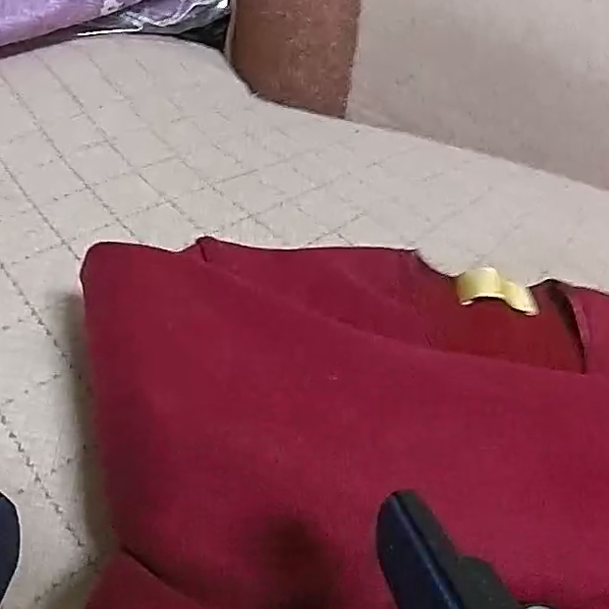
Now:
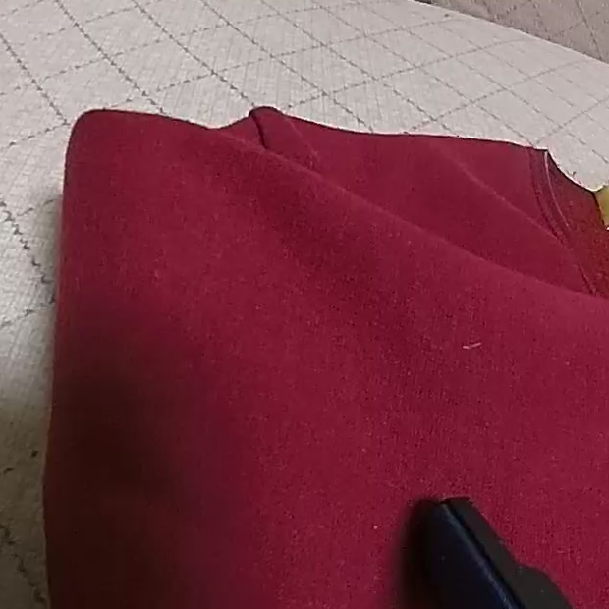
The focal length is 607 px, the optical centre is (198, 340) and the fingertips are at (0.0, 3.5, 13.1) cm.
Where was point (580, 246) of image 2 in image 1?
[439, 319]
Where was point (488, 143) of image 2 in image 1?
[369, 250]
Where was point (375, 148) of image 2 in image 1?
[284, 261]
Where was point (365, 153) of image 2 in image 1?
[277, 265]
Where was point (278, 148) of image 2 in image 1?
[218, 266]
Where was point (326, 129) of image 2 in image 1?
[249, 249]
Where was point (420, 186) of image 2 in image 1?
[317, 286]
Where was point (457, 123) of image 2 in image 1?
[350, 232]
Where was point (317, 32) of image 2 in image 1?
[245, 160]
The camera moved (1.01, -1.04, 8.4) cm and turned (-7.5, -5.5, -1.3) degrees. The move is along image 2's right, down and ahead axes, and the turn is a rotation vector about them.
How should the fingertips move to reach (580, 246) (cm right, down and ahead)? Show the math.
Same point in image 1: (439, 319)
Lens distortion: too large to triangulate
Depth by eye ≈ 17.1 cm
Right of the camera ≈ 12.7 cm
Down from the camera ≈ -3.1 cm
From the fingertips = (right, down, depth) − fingertips = (12.7, -3.1, 17.1) − (0.0, 3.5, 13.1) = (12.7, -6.6, 4.0) cm
Between the fingers? no
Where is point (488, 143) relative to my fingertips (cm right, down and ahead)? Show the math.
Same point in image 1: (369, 250)
Lens distortion: too large to triangulate
Depth by eye ≈ 18.7 cm
Right of the camera ≈ 10.1 cm
Down from the camera ≈ -6.9 cm
From the fingertips = (right, down, depth) − fingertips = (10.1, -6.9, 18.7) − (0.0, 3.5, 13.1) = (10.1, -10.4, 5.6) cm
Between the fingers? no
